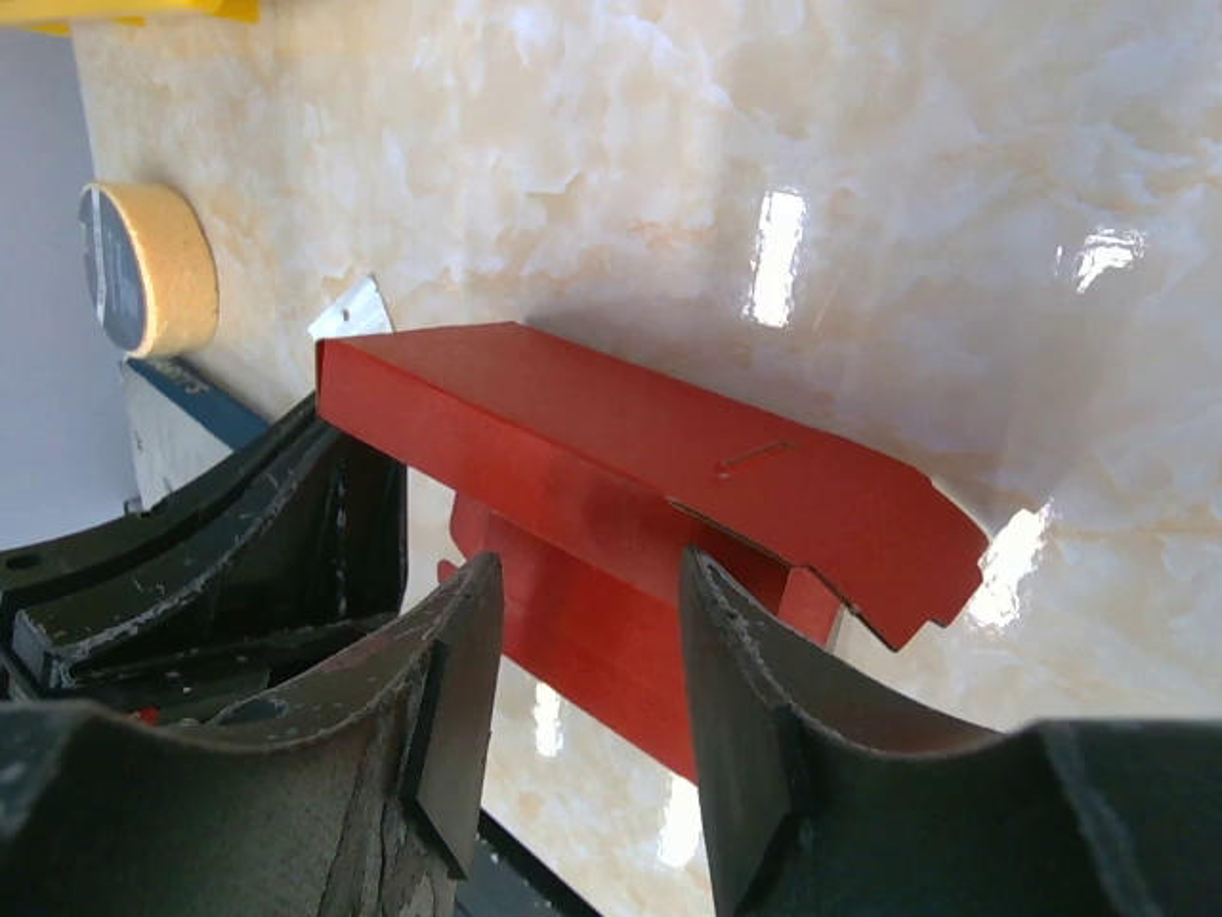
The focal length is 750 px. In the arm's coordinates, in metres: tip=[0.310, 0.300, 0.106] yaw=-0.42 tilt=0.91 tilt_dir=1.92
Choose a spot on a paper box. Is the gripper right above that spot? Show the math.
Paper box: pixel (575, 449)
Where the gripper would land: (634, 548)
Gap right in the picture ≈ -0.017 m
Gap up in the picture ≈ 0.019 m
Picture right, in the arm's axes = (cos(yaw), sin(yaw)) = (cos(-0.42), sin(-0.42)) = (0.913, -0.408)
Picture up, in the arm's axes = (-sin(yaw), cos(yaw)) = (0.408, 0.913)
Move = gap right * picture right + gap up * picture up = -0.017 * (0.913, -0.408) + 0.019 * (0.408, 0.913) = (-0.008, 0.024) m
Goal = tip + move = (0.310, 0.300) + (-0.008, 0.024) = (0.302, 0.324) m
Distance to move = sqrt((-0.008)^2 + 0.024^2) = 0.025 m
Lined up (within 0.02 m)? 0.025 >= 0.02, so no
